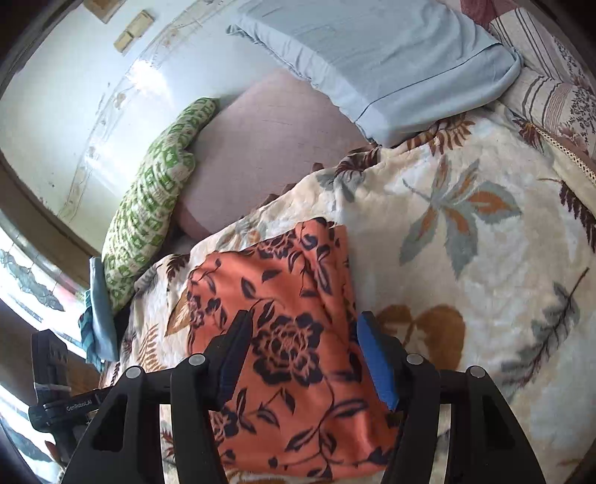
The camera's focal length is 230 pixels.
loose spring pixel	No loose spring in view.
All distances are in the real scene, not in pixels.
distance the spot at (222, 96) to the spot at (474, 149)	0.673 m.
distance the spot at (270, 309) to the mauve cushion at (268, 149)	0.329 m.
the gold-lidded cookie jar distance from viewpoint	Not in the image.
